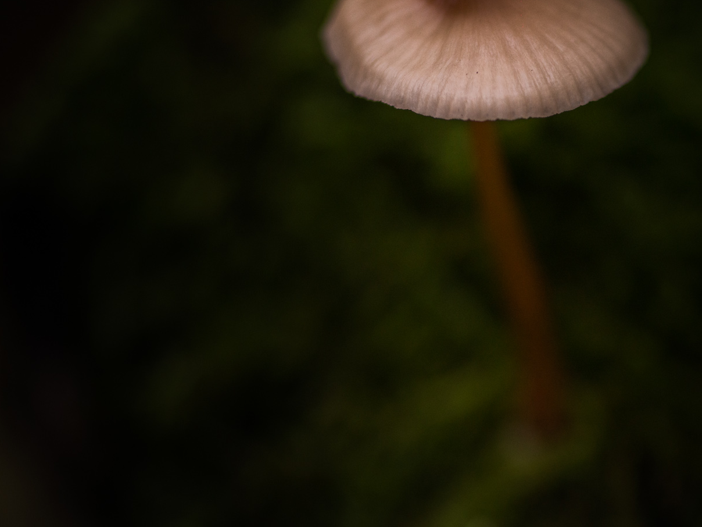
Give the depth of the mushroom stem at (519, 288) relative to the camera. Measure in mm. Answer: Around 58 mm
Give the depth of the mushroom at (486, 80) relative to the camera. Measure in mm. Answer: Around 46 mm
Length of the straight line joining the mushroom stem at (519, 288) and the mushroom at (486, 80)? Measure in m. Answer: Around 0.018 m
